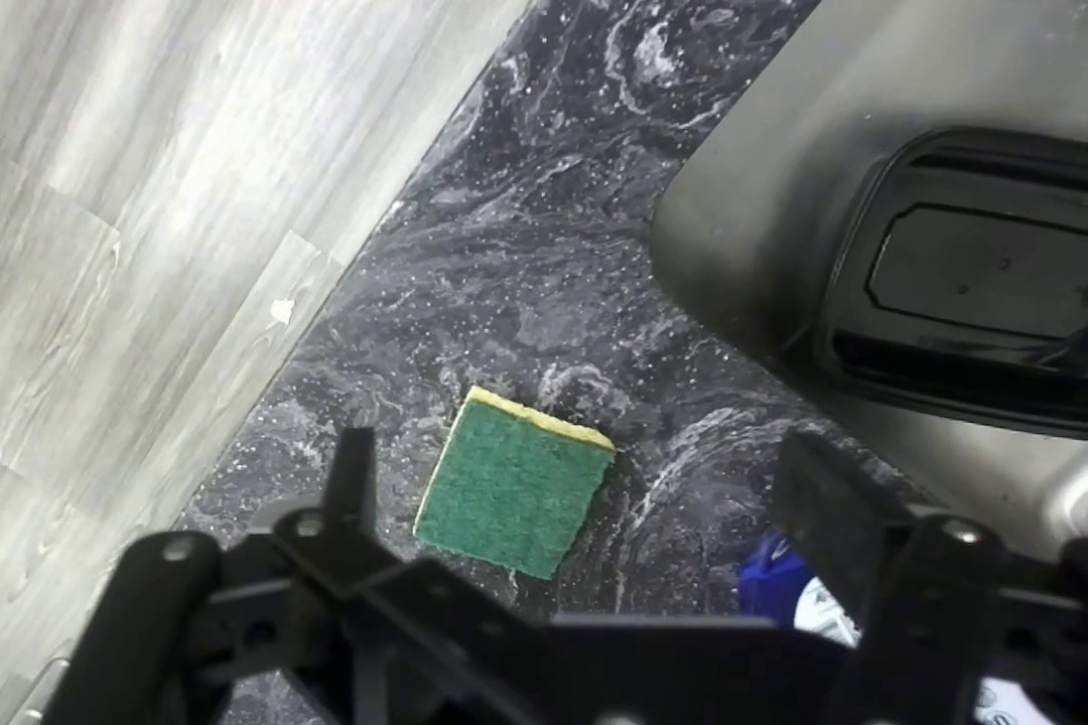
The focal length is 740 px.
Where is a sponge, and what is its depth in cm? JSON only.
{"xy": [521, 466], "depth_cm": 33.4}
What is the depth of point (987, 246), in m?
0.43
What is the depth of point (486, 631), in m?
0.08
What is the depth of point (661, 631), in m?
0.09
